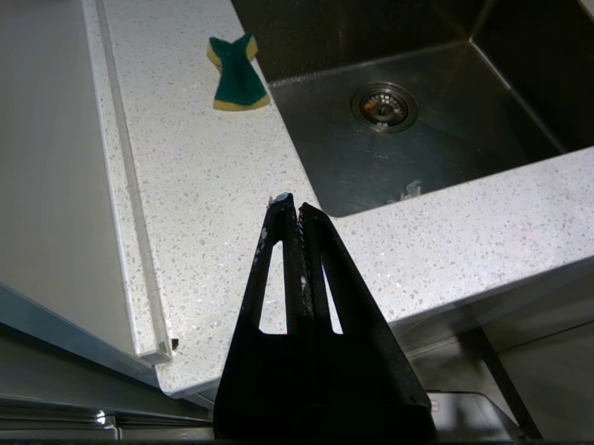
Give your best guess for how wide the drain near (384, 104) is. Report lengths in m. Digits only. 0.12
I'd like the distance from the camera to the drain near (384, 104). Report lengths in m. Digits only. 0.73
